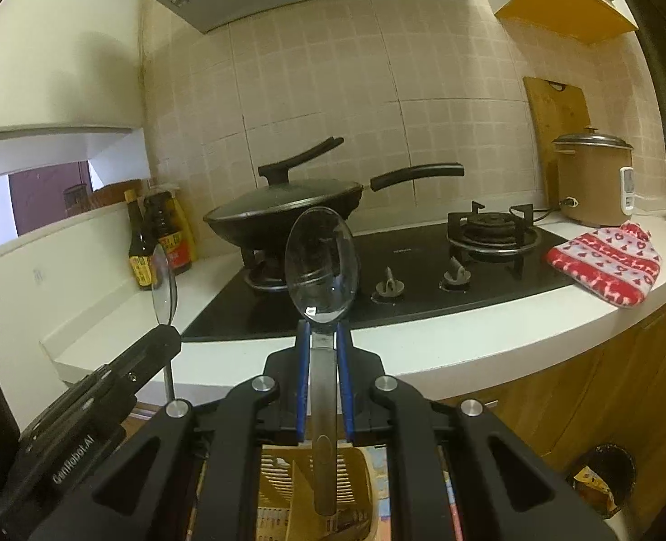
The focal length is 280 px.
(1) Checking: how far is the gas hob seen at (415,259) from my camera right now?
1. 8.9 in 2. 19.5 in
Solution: 2.
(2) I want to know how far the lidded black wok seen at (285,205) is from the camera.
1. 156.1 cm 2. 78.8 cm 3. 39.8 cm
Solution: 3.
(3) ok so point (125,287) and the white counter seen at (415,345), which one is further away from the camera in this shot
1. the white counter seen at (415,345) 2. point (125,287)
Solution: 2.
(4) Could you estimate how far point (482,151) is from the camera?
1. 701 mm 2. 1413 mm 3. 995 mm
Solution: 1.
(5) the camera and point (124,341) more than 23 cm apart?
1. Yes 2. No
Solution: 1.
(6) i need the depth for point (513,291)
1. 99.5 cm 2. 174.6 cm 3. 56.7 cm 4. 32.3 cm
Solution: 4.
